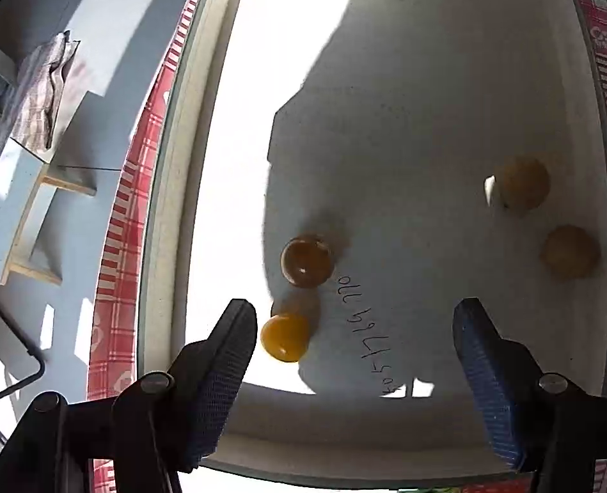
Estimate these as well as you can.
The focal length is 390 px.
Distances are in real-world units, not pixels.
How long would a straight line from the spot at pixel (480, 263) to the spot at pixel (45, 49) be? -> Roughly 52.1 inches in a straight line.
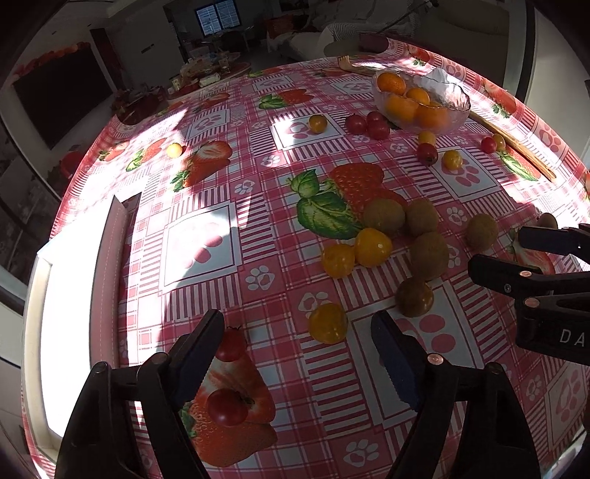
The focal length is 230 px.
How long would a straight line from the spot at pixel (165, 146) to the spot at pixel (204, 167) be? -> Roughly 5.9 inches in a straight line.
